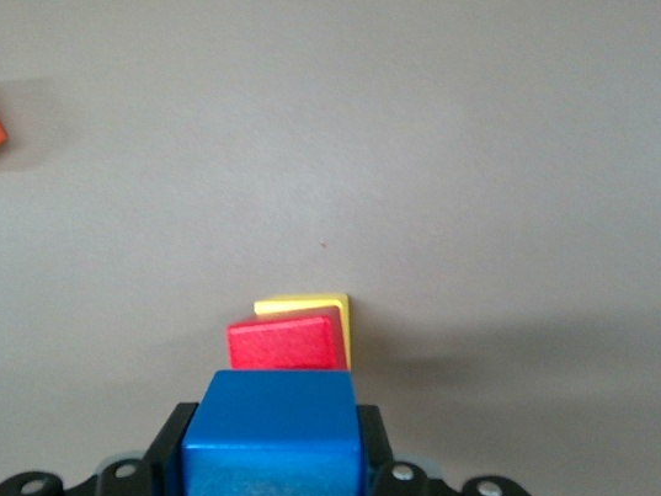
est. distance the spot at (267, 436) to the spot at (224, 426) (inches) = 0.5
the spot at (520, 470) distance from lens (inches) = 11.8
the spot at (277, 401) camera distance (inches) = 5.7
